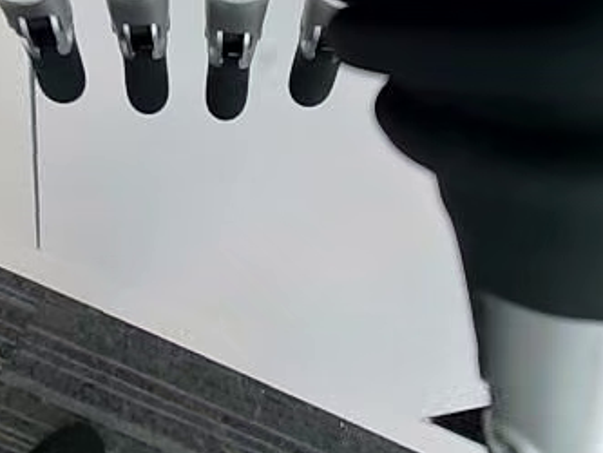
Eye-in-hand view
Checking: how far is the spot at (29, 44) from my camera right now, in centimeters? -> 13.4 cm.
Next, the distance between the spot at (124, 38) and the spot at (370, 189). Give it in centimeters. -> 18.1 cm.
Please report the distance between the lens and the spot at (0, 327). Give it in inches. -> 23.0 in.
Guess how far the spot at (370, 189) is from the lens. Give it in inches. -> 12.0 in.
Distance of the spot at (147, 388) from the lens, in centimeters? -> 61.4 cm.
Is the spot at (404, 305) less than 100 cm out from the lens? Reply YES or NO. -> YES.
